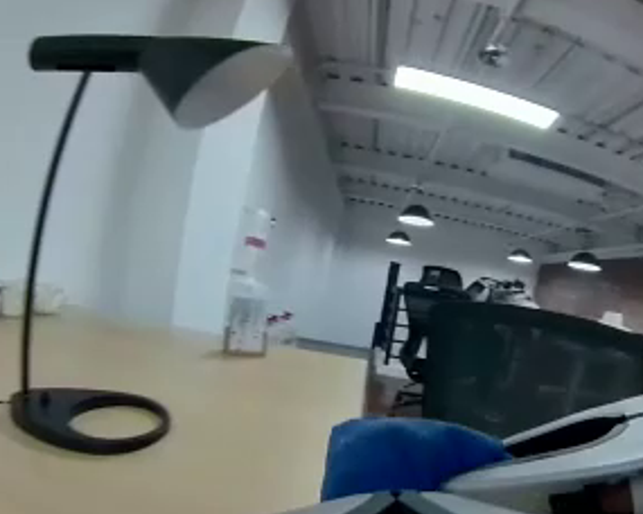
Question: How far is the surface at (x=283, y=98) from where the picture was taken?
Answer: 2806 mm

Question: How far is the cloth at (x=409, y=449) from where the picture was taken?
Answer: 141 mm

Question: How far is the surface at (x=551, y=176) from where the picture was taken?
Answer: 3580 mm

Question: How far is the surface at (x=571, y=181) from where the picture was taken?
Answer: 3498 mm

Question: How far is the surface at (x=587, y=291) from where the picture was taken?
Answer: 4210 mm

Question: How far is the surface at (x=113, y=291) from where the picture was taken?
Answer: 1309 mm

